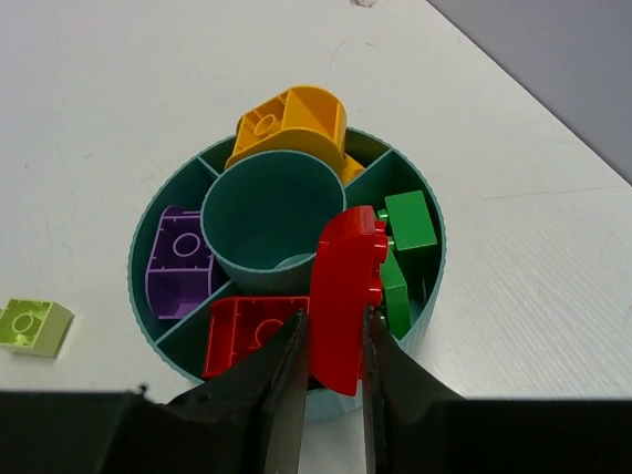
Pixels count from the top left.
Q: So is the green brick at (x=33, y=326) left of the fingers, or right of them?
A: Left
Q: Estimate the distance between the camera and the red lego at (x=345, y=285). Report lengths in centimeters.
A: About 14.0cm
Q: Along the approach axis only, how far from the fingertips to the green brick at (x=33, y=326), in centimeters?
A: About 6.3cm
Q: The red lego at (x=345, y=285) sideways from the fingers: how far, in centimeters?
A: Right 0.3cm
